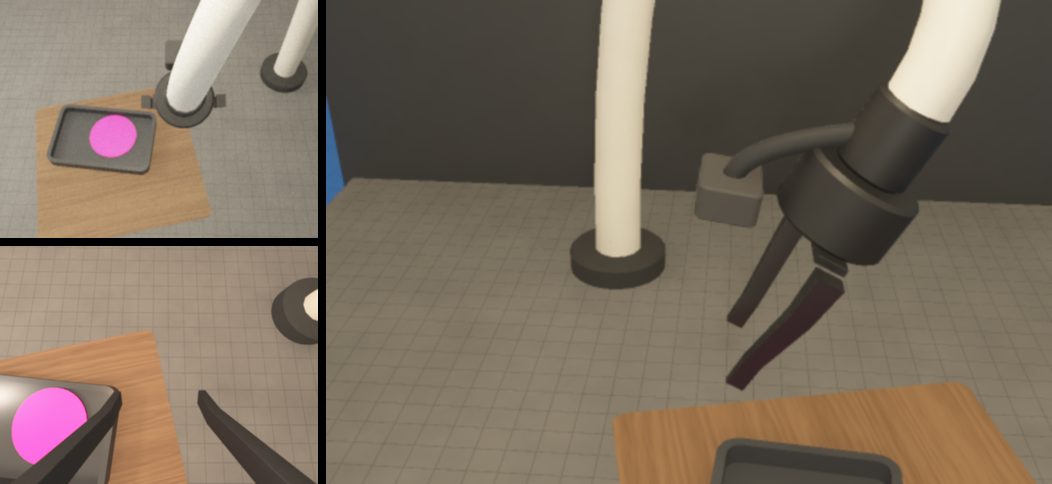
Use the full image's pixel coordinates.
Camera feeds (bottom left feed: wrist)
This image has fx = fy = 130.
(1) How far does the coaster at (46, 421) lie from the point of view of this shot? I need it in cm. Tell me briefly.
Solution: The z-distance from the camera to the coaster at (46, 421) is 15.2 cm.
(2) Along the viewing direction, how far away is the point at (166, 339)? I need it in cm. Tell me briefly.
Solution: The camera is separated from the point at (166, 339) by 17.7 cm.
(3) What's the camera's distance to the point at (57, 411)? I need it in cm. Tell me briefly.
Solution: Along the camera's viewing axis, the point at (57, 411) is 15.4 cm out.
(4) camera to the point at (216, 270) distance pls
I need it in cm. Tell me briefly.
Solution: In camera coordinates, the point at (216, 270) has a depth of 19.5 cm.
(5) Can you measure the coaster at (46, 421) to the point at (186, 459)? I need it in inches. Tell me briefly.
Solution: The coaster at (46, 421) and the point at (186, 459) are 6.8 in apart.
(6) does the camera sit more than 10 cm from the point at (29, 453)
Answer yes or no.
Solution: Yes.
